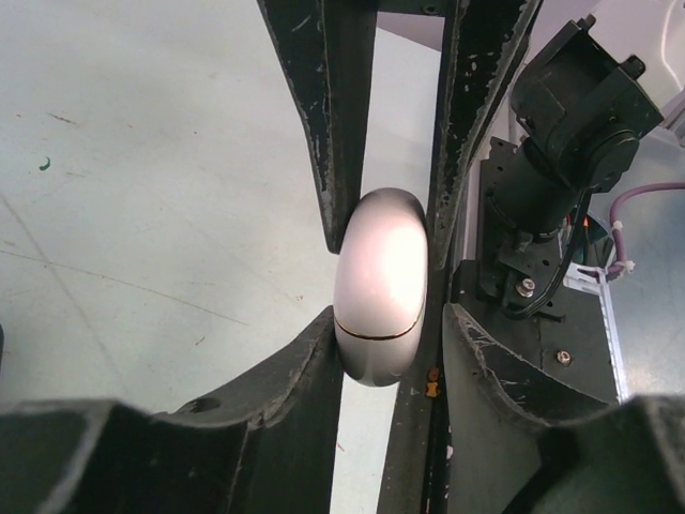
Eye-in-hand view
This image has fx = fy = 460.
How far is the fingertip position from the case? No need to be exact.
4 centimetres

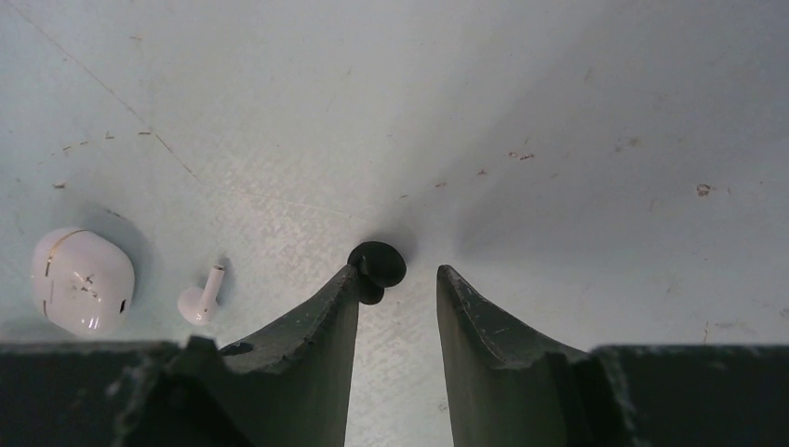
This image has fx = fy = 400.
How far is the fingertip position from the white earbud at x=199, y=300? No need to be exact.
10 centimetres

